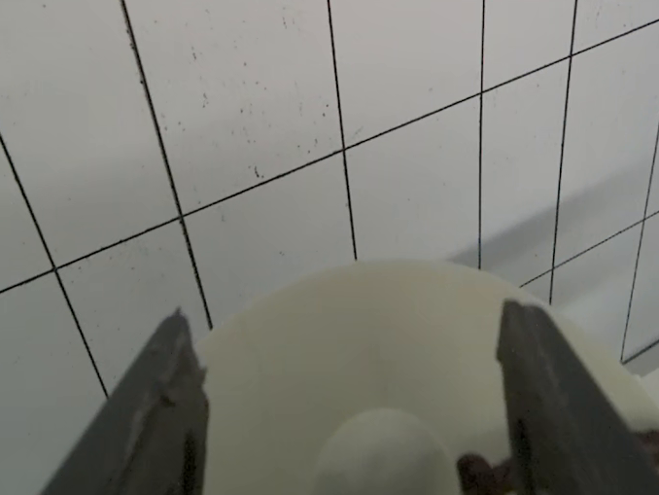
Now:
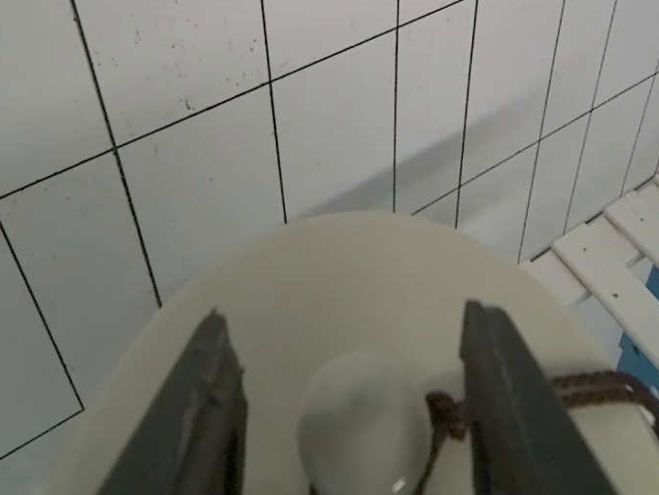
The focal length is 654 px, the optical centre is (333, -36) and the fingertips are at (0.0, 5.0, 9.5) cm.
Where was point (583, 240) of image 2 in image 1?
out of view
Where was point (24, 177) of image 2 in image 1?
[89, 244]
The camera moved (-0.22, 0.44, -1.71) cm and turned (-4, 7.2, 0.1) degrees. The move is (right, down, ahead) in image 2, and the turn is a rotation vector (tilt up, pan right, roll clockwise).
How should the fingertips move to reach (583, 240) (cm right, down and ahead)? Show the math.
Same point in image 1: out of view, so can't triangulate
Depth ≈ 27.0 cm
Right of the camera ≈ 10.3 cm
Down from the camera ≈ 10.7 cm
Offset = (right, down, depth) − fingertips = (10.3, 10.7, 27.0) − (0.0, 5.0, 9.5) = (10.3, 5.7, 17.5) cm
Between the fingers? no
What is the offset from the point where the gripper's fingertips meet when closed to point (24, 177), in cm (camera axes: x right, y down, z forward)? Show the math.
Same point in image 1: (89, 244)
Lens distortion: small, but non-square pixels can throw off triangulation
Depth ≈ 27.4 cm
Right of the camera ≈ -13.0 cm
Down from the camera ≈ 8.4 cm
Offset = (right, down, depth) − fingertips = (-13.0, 8.4, 27.4) − (0.0, 5.0, 9.5) = (-13.0, 3.4, 17.9) cm
Between the fingers? no
